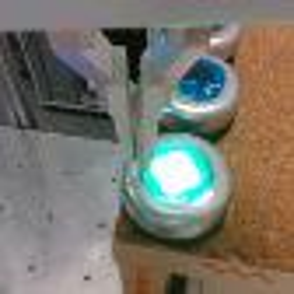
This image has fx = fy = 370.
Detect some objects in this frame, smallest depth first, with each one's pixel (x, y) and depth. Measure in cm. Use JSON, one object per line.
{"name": "round silver push light", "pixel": [183, 190], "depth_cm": 21.3}
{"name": "round silver push light", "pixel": [204, 99], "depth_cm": 25.4}
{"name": "round silver push light", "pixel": [225, 36], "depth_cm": 29.9}

